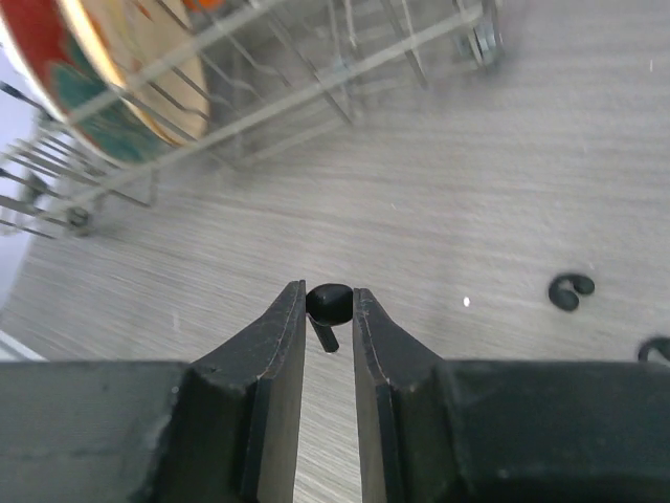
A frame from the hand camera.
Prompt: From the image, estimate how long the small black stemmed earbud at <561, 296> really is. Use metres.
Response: 0.03

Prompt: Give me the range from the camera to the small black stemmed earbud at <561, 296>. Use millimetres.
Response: 253

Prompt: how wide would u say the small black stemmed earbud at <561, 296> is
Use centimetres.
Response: 2

